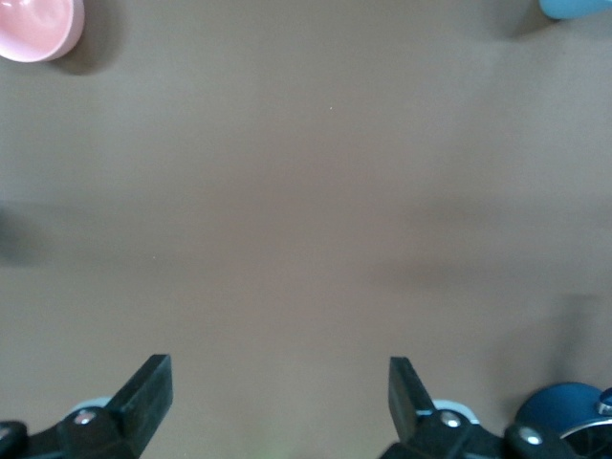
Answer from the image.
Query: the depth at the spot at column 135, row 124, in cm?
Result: 50.1 cm
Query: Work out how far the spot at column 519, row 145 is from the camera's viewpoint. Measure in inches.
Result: 18.8 in
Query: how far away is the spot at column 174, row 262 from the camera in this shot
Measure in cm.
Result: 55.4 cm
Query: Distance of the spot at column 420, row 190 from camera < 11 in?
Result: No
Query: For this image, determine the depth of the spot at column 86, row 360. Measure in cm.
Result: 61.3 cm
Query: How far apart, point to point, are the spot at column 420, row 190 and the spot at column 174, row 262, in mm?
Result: 370 mm
